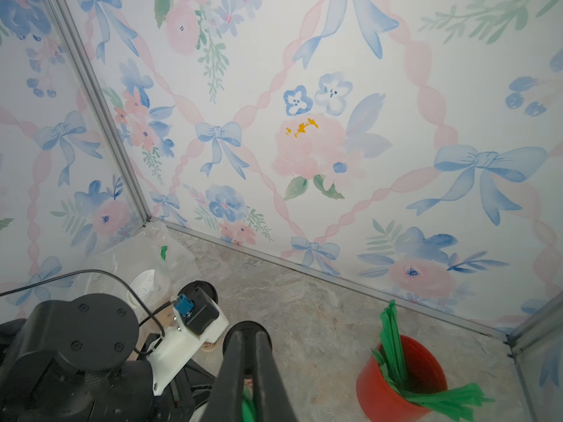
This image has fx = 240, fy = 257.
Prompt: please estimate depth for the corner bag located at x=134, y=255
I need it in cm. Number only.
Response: 47.9

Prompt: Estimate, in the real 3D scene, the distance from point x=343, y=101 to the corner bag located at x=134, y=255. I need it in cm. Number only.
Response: 53.0

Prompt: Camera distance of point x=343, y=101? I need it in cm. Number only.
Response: 48.7

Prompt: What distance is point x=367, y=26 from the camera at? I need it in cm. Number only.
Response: 41.5

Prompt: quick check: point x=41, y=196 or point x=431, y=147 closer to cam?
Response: point x=431, y=147

